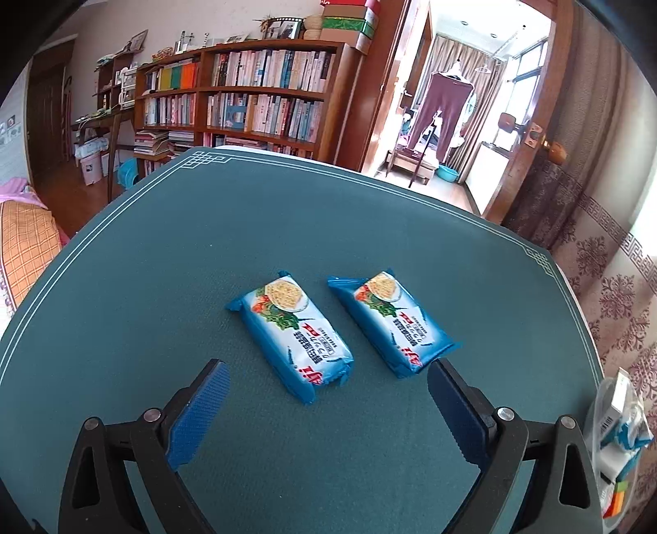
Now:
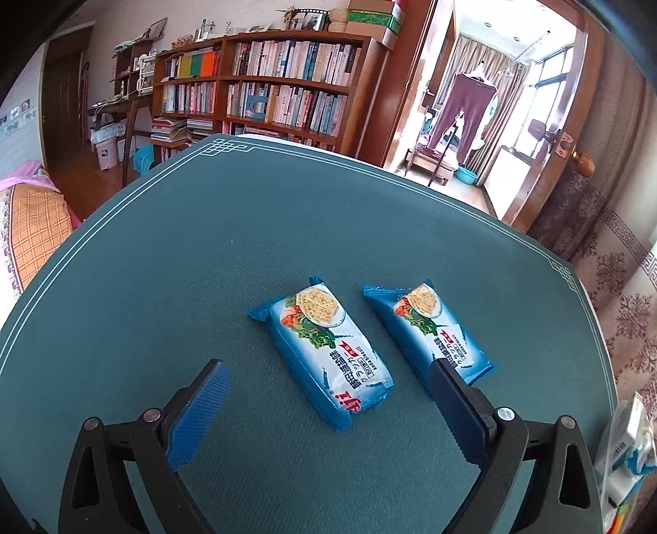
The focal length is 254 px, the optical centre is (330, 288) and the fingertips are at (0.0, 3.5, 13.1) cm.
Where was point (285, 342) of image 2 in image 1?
[256, 327]
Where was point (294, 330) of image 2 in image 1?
[262, 315]
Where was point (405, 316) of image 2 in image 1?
[365, 301]
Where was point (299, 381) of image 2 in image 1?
[268, 360]
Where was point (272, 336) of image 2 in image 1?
[244, 323]
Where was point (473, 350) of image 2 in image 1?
[433, 329]
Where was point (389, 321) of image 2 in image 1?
[351, 307]
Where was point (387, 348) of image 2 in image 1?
[351, 333]
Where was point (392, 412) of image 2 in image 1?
[357, 388]
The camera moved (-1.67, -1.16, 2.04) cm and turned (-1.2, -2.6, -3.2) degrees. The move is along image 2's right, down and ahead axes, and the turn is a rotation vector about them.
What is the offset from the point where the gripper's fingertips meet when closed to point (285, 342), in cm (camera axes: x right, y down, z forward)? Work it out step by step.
Same point in image 1: (256, 327)
Lens distortion: small
Corrected for the turn = (256, 327) rotated by (1.2, 2.6, 3.2) degrees = (267, 317)
Parallax in y = 317 - 342 = -25 px
Pixels from centre = 317 - 288 = 29 px
Depth = (focal length × move down - pixels from centre × move ahead) / parallax = (254 × (-1.16) - 29 × 2.04) / (-25) = (-294.64 - 59.16) / (-25) = -353.8 / (-25) = 14.2 cm
Right of the camera = (x - centre x) × depth / focal length = (285 - 330) × 14.2 / 254 = -2.5 cm
Down from the camera = (y - centre y) × depth / focal length = (342 - 288) × 14.2 / 254 = 3.0 cm
Offset = (right, down, depth) - fingertips = (-2.5, 3.0, 14.2) - (0.0, 3.5, 13.1) = (-2.5, -0.5, 1.1) cm
Between the fingers? maybe
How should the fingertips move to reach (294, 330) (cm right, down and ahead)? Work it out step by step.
Same point in image 1: (262, 315)
Lens distortion: small
Corrected for the turn = (262, 315) rotated by (1.2, 2.6, 3.2) degrees = (273, 306)
Parallax in y = 306 - 330 = -24 px
Pixels from centre = 306 - 288 = 18 px
Depth = (focal length × move down - pixels from centre × move ahead) / parallax = (254 × (-1.16) - 18 × 2.04) / (-24) = (-294.64 - 36.72) / (-24) = -331.36 / (-24) = 13.8 cm
Right of the camera = (x - centre x) × depth / focal length = (294 - 330) × 13.8 / 254 = -2.0 cm
Down from the camera = (y - centre y) × depth / focal length = (330 - 288) × 13.8 / 254 = 2.3 cm
Offset = (right, down, depth) - fingertips = (-2.0, 2.3, 13.8) - (0.0, 3.5, 13.1) = (-2.0, -1.2, 0.7) cm
Between the fingers? maybe
